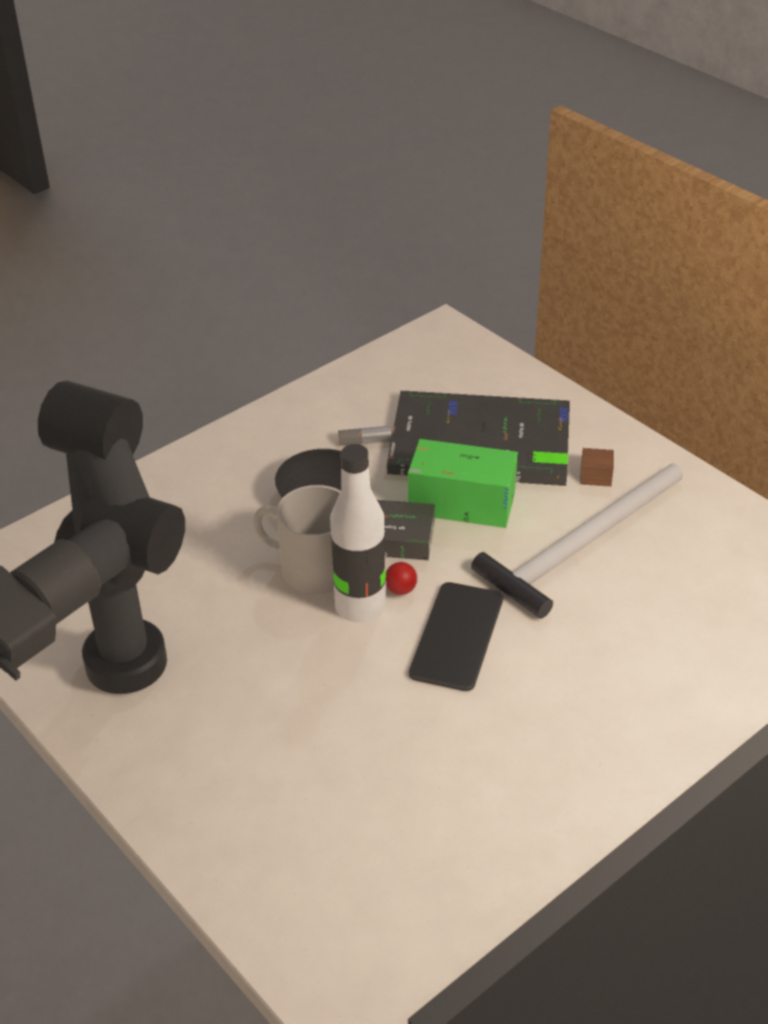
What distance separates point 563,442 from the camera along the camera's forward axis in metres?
1.851

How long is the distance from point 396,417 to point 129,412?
23.20 inches

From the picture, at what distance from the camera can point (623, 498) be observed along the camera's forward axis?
1.755 meters

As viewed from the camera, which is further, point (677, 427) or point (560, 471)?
point (677, 427)

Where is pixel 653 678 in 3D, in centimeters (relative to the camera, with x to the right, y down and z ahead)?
(30.0, 18.5, 156.7)

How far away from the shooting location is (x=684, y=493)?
5.900 ft

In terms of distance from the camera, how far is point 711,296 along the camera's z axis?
78.88 inches

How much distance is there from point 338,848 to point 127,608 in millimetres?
341

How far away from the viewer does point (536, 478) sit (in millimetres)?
1810

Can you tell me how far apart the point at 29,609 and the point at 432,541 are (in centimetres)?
60.9

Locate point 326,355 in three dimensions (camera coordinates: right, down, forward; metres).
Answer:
(-0.144, -0.391, 3.514)

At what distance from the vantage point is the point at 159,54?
15.946 ft

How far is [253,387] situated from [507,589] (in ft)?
6.138

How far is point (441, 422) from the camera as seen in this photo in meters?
1.887

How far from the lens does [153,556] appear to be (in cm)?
134.8

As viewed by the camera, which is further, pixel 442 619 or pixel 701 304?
pixel 701 304

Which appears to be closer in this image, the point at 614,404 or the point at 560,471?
the point at 560,471
